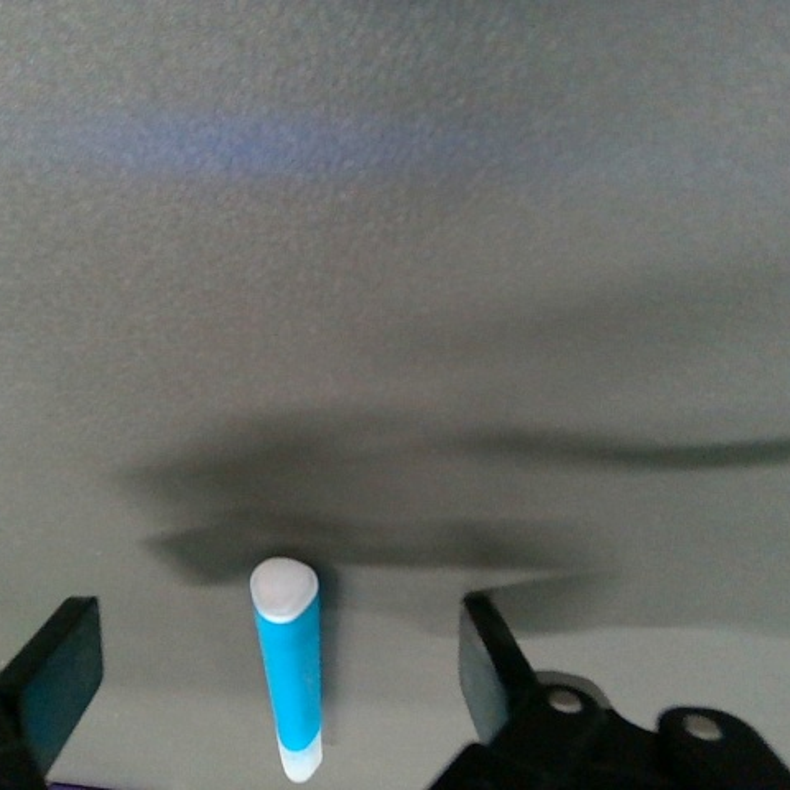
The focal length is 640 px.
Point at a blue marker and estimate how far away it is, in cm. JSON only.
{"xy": [290, 667], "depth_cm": 14.7}
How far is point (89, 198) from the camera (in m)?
0.087
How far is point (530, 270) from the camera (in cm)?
8.2
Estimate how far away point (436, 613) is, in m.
0.149
